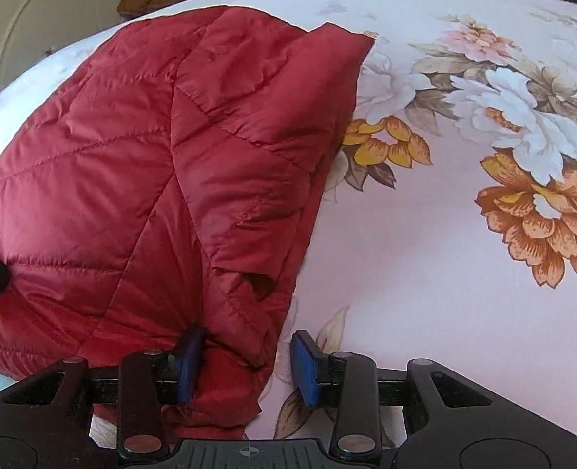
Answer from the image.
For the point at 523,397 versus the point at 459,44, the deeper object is the point at 459,44.
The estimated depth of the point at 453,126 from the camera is 22.7 cm.
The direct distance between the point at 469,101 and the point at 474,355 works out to 19.5 cm.
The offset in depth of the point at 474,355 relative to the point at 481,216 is -4.2 cm.
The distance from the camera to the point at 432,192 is 19.5 cm.
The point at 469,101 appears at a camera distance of 24.3 cm.
